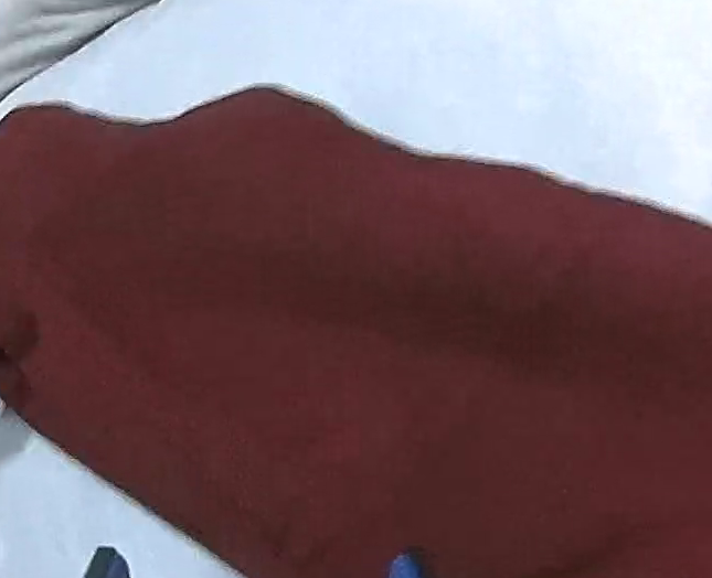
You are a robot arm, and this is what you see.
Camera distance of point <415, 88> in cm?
around 34.5 centimetres
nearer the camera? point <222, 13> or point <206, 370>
point <206, 370>
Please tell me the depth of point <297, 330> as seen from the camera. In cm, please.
around 24.8 centimetres
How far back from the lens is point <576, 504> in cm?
around 16.9 centimetres
